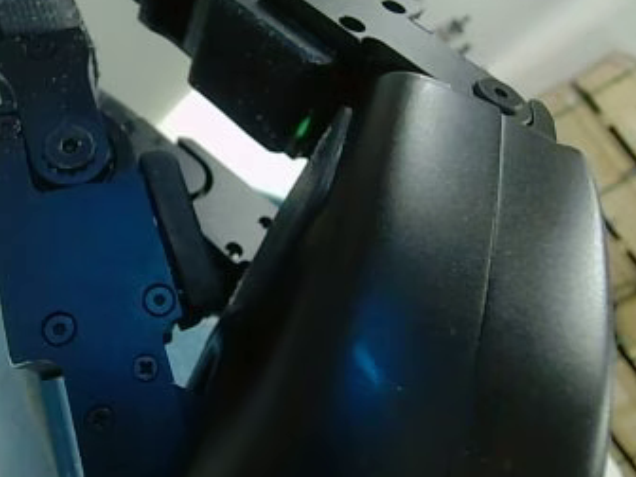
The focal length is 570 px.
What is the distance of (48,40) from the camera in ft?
0.249

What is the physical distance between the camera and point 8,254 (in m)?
0.070

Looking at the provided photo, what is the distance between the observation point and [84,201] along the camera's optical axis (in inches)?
2.89

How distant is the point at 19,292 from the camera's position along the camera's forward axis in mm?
69

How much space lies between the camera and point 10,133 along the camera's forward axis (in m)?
0.073

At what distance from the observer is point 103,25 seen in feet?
0.729

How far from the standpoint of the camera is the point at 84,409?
0.225ft

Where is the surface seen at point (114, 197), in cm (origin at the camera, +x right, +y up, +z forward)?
(-2.8, 0.6, 7.5)

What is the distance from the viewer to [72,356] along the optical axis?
2.73 inches

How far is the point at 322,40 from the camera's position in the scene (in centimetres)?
8.4
